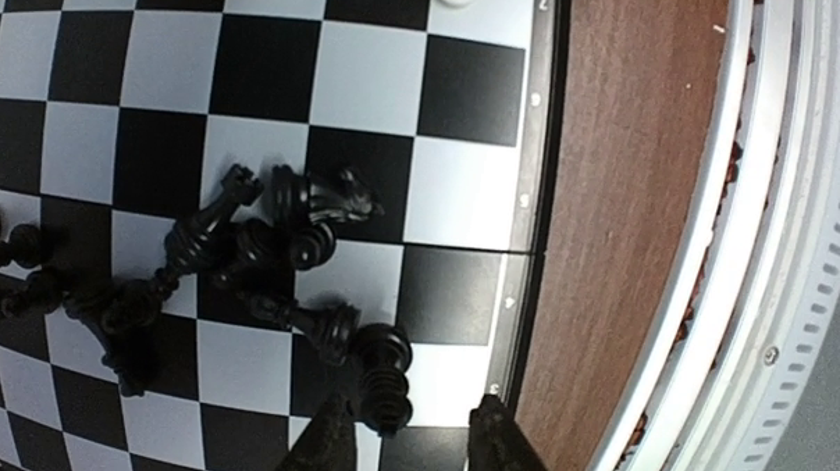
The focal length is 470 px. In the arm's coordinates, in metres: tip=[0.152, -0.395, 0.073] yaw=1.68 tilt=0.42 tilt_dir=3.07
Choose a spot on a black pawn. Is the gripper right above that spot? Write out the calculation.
Black pawn: pixel (381, 346)
Spot straight below the gripper: (405, 374)
Offset right in the image ≈ -0.006 m
Offset up in the image ≈ 0.003 m
Image right, in the arm's axes = (cos(yaw), sin(yaw)) = (cos(1.68), sin(1.68)) = (-0.109, 0.994)
Image up, in the arm's axes = (-sin(yaw), cos(yaw)) = (-0.994, -0.109)
Move = offset right × image right + offset up × image up = -0.006 × (-0.109, 0.994) + 0.003 × (-0.994, -0.109) = (-0.002, -0.006) m
Target = tip + move = (0.152, -0.395) + (-0.002, -0.006) = (0.150, -0.401) m
Length of the move = √((-0.002)² + (-0.006)²) = 0.006 m
Lined up (within 0.02 m)? 0.006 < 0.02, so yes
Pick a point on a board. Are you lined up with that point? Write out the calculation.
Board: pixel (109, 96)
Spot straight below the gripper: (405, 374)
Offset right in the image ≈ -0.094 m
Offset up in the image ≈ 0.077 m
Image right, in the arm's axes = (cos(yaw), sin(yaw)) = (cos(1.68), sin(1.68)) = (-0.109, 0.994)
Image up, in the arm's axes = (-sin(yaw), cos(yaw)) = (-0.994, -0.109)
Move = offset right × image right + offset up × image up = -0.094 × (-0.109, 0.994) + 0.077 × (-0.994, -0.109) = (-0.066, -0.102) m
Target = tip + move = (0.152, -0.395) + (-0.066, -0.102) = (0.086, -0.497) m
Length of the move = √((-0.066)² + (-0.102)²) = 0.121 m
Lined up (within 0.02 m)? 0.121 ≥ 0.02, so no
